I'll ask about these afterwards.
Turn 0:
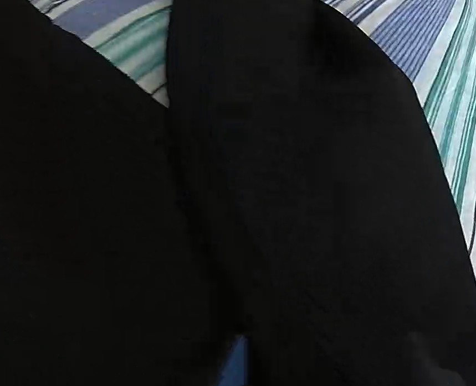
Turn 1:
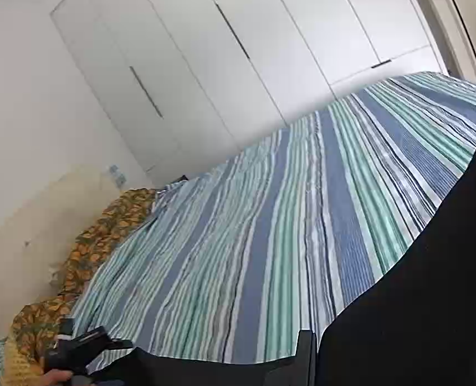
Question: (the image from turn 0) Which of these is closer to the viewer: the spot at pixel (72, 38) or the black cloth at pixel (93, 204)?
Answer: the black cloth at pixel (93, 204)

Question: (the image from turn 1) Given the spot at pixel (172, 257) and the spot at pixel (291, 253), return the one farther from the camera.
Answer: the spot at pixel (172, 257)

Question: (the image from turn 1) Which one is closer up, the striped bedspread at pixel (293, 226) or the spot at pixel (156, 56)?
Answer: the striped bedspread at pixel (293, 226)

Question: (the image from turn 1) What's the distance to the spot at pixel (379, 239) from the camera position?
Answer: approximately 511 mm

